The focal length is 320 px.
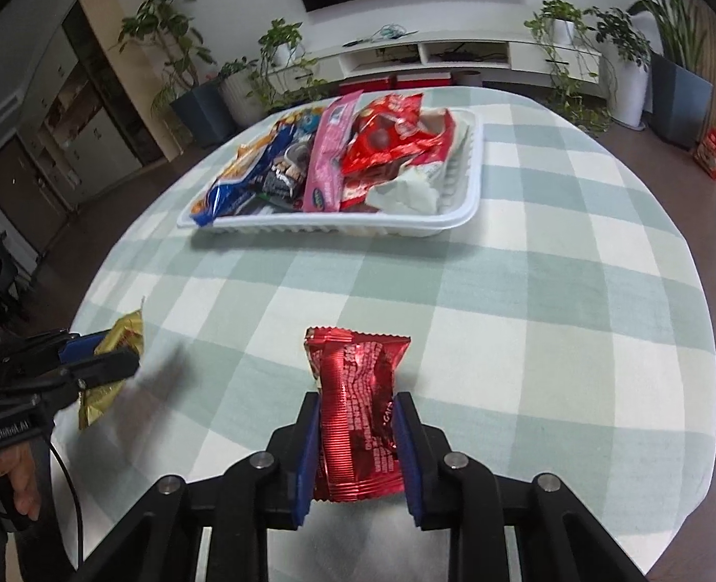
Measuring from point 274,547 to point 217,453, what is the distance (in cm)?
6.4

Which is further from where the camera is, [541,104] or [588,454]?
[541,104]

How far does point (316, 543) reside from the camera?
10.9 centimetres

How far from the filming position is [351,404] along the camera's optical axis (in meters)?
0.097

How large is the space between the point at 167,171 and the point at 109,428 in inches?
113.87

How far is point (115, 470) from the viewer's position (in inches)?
5.95

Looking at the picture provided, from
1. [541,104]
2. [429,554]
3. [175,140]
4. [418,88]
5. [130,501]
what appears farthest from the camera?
[175,140]

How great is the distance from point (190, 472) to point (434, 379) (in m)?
0.152

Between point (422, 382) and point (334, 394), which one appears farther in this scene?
point (422, 382)

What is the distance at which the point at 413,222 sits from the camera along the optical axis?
0.592 feet

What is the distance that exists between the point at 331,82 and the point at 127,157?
250.4 centimetres

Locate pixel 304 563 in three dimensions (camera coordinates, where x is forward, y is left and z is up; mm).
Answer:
(103, 25, -126)

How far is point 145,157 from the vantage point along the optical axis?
254.1cm

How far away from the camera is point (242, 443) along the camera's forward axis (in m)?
0.150

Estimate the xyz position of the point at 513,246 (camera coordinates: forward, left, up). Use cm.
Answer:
(18.8, -10.3, 3.2)

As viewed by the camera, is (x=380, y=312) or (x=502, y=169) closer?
(x=380, y=312)

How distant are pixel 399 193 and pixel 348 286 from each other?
72 mm

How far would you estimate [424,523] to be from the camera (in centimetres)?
5.7

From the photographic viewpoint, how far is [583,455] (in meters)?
0.102

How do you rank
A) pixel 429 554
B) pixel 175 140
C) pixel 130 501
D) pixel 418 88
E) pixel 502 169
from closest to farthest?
pixel 429 554 → pixel 130 501 → pixel 502 169 → pixel 418 88 → pixel 175 140

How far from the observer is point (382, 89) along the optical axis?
176.9 centimetres

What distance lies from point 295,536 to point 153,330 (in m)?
0.207

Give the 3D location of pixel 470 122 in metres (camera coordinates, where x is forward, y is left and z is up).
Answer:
(0.269, -0.112, 0.173)
